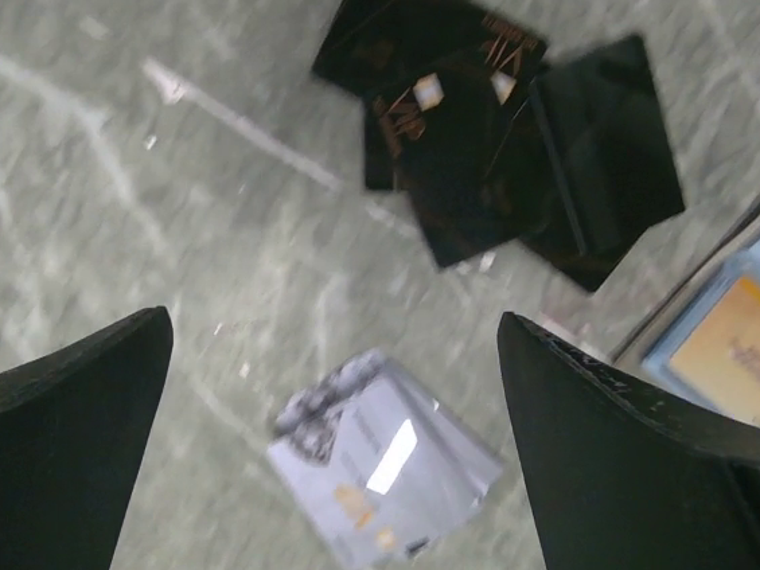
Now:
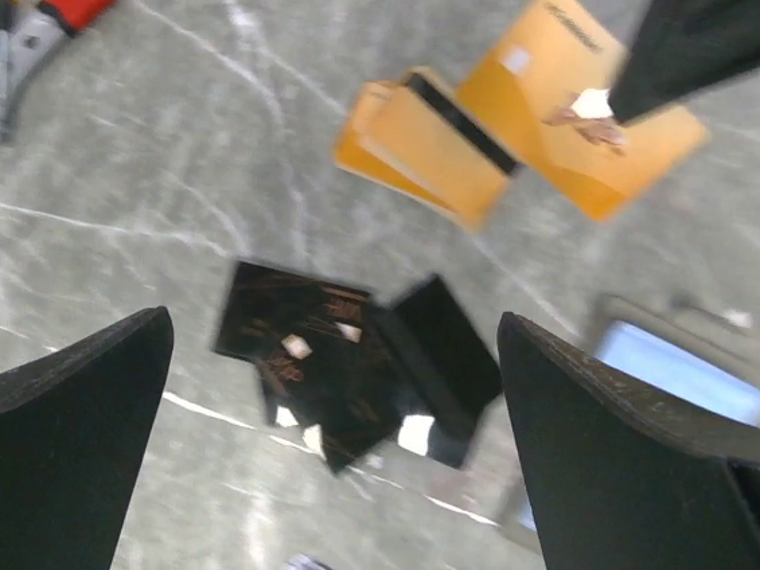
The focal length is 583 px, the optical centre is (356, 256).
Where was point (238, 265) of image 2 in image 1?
out of view
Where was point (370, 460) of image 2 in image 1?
[484, 258]
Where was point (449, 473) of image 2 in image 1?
[573, 295]
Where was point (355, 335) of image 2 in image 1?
[504, 94]
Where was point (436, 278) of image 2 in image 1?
[635, 40]
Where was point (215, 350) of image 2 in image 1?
[313, 72]
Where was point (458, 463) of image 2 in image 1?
[590, 285]
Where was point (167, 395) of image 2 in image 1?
[239, 123]
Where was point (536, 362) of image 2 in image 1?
on the gripper
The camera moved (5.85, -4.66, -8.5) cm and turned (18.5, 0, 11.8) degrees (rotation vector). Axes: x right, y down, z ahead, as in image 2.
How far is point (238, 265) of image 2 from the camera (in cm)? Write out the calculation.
In image 1: out of view, so can't triangulate
Estimated depth ~ 34.7 cm
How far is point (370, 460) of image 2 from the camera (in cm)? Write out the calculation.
In image 1: (484, 258)
Lens distortion: small
Without the rotation = (484, 258) rotated by (-18.5, 0, -11.8) degrees = (508, 423)
Parallax in x = 508 - 370 = 138 px
Pixels from centre = 508 - 356 = 152 px
Depth = (focal length * move right - pixels from centre * move ahead) / parallax = (583 * 5.85 - 152 * (-8.5)) / 138 = (3410.55 - (-1292)) / 138 = 4702.55 / 138 = 34.1 cm
